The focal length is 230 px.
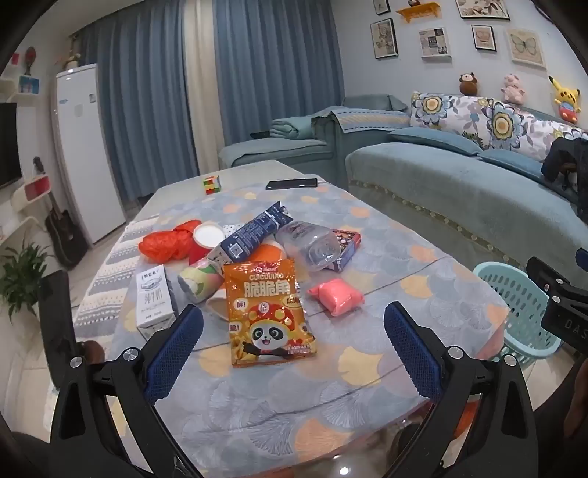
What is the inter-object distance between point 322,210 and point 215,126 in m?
2.052

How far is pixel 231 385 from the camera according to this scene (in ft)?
0.608

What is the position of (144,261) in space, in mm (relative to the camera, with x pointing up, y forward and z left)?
(-39, 408, 321)

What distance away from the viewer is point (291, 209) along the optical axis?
0.542 meters

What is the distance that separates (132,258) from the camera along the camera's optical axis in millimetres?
431

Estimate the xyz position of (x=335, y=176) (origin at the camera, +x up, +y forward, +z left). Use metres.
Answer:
(0.482, 1.565, -0.293)

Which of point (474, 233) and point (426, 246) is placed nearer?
point (426, 246)

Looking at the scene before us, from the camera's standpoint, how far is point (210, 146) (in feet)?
6.713

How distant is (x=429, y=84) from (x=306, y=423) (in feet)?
7.079

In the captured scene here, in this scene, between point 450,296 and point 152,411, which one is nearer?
point 152,411

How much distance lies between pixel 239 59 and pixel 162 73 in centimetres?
81.1

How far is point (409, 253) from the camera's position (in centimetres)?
34.1

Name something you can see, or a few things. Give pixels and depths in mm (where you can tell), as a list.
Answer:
- white milk carton (154,300): 250 mm
- cloth-covered table (386,371): 182 mm
- puzzle cube (211,184): 767 mm
- blue carton (253,234): 288 mm
- small printed box (345,245)
- phone (292,183): 703 mm

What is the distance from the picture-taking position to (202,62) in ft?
5.221

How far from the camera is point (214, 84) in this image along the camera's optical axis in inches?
69.98

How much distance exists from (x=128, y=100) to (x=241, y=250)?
242.9 centimetres

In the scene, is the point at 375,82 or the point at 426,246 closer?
the point at 426,246

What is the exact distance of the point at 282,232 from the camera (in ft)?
1.065
